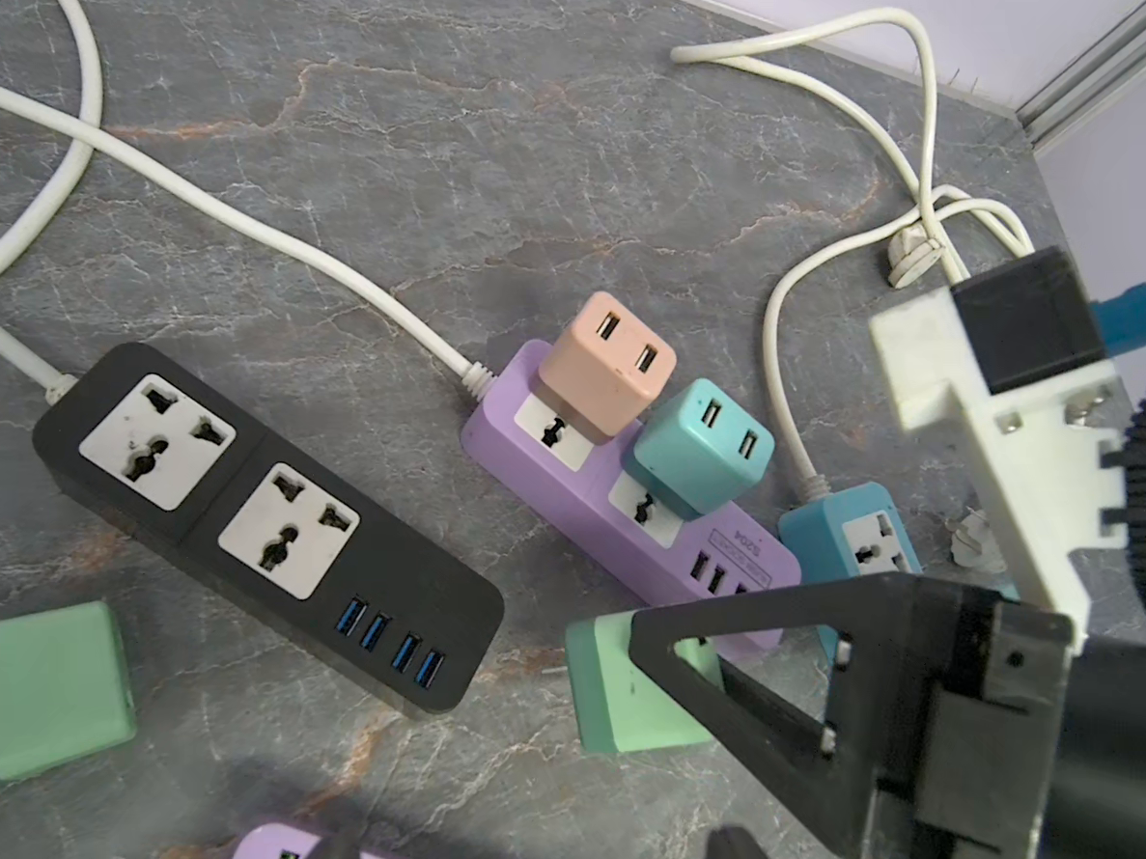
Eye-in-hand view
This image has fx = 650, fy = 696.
Which vertical rule-of-thirds line is the black power strip nearer to: left or right?
left
Ranking the objects by how close they appear to the image's bottom edge, closest first, does the black power strip rank above the green plug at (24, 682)?
no
